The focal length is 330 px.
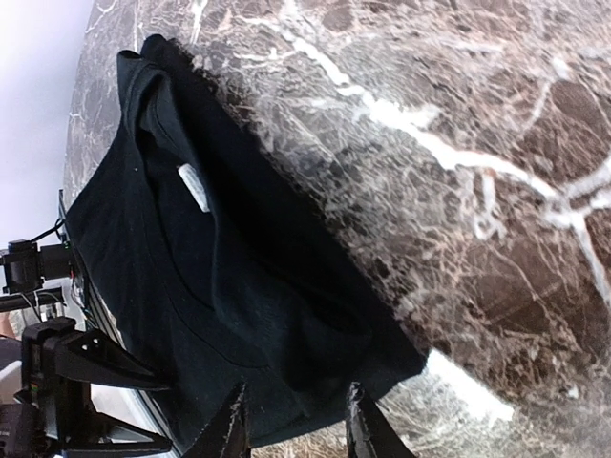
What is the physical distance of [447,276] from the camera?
102mm

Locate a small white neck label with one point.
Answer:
(194, 186)

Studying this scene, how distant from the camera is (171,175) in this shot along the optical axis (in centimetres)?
18.3

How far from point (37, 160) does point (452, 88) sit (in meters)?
0.750

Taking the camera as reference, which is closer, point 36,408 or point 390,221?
point 390,221

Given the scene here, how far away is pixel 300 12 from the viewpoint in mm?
131

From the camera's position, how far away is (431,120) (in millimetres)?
100

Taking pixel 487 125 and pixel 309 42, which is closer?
pixel 487 125

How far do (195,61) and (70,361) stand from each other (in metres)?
0.206

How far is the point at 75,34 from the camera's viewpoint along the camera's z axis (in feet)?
1.449

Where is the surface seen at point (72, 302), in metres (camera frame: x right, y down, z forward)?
(-0.492, 0.160, 0.587)

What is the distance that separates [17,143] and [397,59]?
718 millimetres

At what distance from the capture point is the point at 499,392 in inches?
3.53

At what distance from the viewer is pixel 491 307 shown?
0.092 m

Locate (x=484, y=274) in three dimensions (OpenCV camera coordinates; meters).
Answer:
(0.061, 0.014, 0.094)

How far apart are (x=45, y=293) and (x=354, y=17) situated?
0.911 metres

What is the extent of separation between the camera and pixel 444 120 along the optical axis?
0.097 m

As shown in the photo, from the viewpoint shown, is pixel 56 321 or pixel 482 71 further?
pixel 56 321
